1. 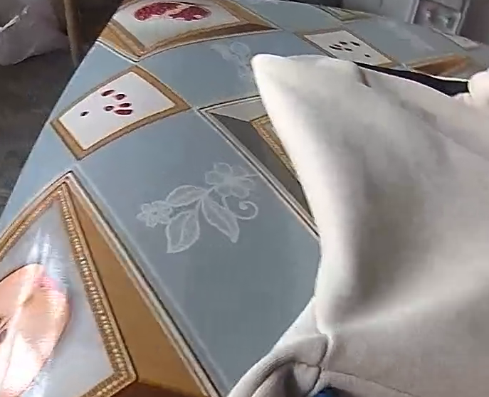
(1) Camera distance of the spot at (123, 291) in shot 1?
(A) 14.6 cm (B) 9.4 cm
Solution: A
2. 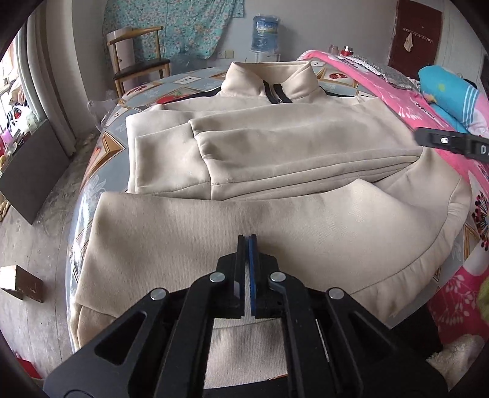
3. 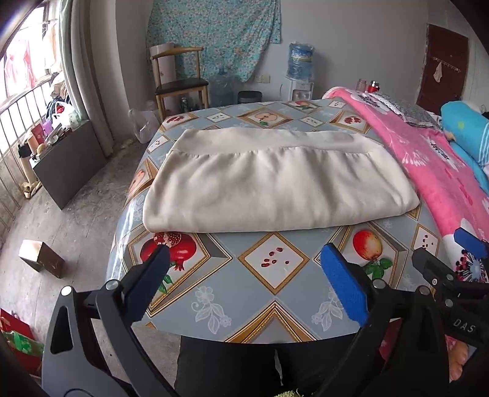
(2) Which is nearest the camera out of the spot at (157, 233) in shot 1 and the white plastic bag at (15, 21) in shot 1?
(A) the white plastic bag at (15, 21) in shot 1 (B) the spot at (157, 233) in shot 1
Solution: B
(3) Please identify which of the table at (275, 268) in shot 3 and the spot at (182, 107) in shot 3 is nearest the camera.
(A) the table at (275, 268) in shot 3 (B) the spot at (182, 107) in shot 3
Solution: A
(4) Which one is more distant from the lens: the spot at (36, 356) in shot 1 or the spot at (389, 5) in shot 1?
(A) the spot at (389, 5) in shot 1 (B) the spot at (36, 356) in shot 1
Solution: A
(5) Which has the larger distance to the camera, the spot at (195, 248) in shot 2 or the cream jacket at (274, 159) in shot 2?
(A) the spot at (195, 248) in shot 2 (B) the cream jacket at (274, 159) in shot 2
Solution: B
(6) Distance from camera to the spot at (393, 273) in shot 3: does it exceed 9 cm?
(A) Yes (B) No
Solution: A
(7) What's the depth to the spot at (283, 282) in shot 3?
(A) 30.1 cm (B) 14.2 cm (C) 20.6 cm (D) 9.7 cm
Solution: C
